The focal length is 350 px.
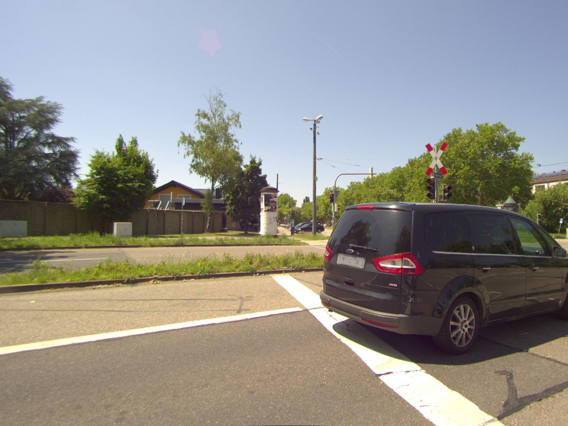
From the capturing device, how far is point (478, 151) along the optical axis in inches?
2003

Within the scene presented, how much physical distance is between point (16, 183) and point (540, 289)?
166ft

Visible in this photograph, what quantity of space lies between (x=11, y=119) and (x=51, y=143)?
4883 millimetres

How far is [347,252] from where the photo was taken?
3.78 metres

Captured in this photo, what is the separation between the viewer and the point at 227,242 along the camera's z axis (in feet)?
58.5

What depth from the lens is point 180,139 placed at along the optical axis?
114ft

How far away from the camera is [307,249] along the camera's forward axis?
394cm

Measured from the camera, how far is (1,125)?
46781mm

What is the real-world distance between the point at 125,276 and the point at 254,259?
3.34 m

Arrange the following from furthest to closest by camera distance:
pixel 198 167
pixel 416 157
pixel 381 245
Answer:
pixel 416 157
pixel 198 167
pixel 381 245

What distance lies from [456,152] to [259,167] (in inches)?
1208

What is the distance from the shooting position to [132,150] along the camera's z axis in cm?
2745

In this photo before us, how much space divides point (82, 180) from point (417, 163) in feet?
189

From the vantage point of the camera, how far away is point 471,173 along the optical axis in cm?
4944

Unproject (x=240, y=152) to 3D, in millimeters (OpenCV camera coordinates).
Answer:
(-4638, -6186, 37320)

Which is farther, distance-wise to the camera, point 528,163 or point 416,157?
point 416,157

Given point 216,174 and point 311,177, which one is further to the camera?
point 216,174

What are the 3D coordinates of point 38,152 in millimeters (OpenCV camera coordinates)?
(-31374, -7382, 45199)

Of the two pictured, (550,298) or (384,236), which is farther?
(550,298)

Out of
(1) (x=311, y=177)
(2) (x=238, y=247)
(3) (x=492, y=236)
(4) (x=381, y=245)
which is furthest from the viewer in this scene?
(1) (x=311, y=177)

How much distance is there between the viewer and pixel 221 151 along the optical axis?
32.4 m

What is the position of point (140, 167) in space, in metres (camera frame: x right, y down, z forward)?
(-10.94, -3.35, 26.86)

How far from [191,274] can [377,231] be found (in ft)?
19.1
